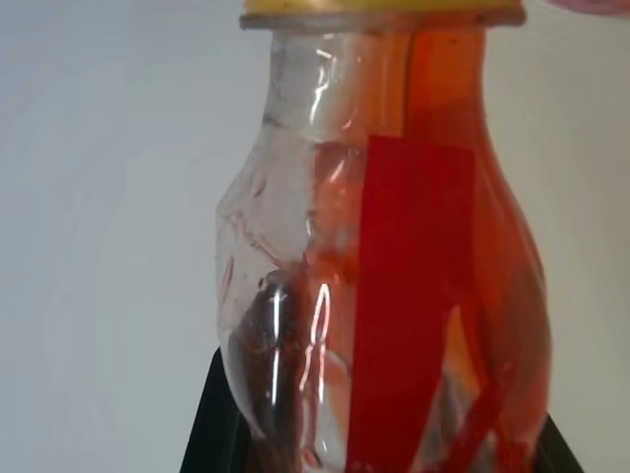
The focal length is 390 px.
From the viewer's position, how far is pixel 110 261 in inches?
13.25

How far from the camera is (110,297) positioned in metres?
0.333

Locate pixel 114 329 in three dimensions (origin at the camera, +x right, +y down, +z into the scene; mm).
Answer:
(-172, 78, 331)

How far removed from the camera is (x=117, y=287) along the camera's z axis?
0.334m

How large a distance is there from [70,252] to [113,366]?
10.6cm

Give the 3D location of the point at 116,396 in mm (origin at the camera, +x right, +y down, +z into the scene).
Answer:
(-168, 134, 326)

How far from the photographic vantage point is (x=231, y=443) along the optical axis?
0.202 ft

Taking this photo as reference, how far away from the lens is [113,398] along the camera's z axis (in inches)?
12.80

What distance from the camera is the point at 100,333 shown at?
33.0 centimetres

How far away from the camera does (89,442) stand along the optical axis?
1.048 feet

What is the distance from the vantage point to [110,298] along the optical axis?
13.12 inches

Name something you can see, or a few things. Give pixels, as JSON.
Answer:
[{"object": "red label", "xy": [413, 297]}]

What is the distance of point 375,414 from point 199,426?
3.0cm
